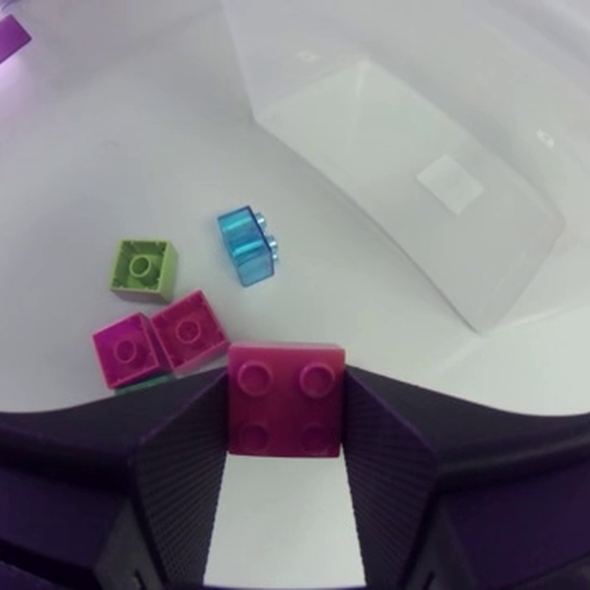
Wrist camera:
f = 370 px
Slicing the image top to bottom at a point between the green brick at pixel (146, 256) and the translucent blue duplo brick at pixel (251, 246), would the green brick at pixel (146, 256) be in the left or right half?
Left
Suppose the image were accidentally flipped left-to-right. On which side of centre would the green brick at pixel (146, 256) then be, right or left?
Right
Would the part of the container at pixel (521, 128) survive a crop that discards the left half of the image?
Yes
